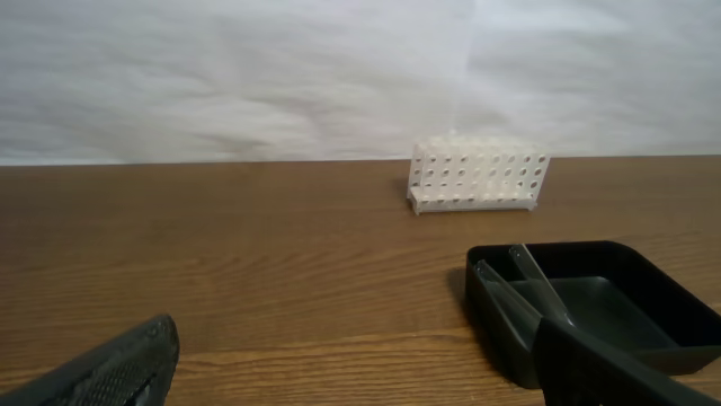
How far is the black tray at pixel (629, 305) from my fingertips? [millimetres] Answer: 388
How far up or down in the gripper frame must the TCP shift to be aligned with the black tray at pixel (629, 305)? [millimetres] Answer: 177 down
